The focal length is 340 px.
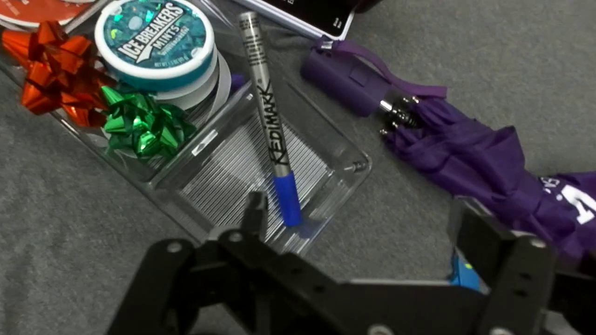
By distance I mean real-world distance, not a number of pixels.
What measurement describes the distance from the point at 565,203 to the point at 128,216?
0.368 m

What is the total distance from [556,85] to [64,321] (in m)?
0.524

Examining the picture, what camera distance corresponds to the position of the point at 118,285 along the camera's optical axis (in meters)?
0.266

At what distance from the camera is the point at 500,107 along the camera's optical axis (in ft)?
1.189

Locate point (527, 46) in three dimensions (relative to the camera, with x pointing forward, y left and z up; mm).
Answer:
(378, -254, 136)

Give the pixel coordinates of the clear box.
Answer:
[305,153]

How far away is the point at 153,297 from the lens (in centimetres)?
8.6

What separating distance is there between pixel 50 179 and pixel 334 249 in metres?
0.235

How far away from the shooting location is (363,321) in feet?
0.234

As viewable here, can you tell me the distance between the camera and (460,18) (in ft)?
1.186

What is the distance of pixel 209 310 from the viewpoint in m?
0.278

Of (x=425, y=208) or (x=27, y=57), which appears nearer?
(x=27, y=57)

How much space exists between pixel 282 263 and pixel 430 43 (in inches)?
13.00

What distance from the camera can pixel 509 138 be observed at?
0.926 feet

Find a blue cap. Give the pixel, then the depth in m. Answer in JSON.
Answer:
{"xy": [287, 200], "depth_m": 0.275}

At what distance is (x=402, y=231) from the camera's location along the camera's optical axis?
1.057 feet

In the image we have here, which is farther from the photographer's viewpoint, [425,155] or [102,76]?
[425,155]

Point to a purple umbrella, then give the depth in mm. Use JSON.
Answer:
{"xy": [447, 144], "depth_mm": 289}

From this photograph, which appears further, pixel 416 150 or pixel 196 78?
pixel 416 150

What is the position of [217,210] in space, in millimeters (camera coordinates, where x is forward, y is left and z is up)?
(286, 67, -35)
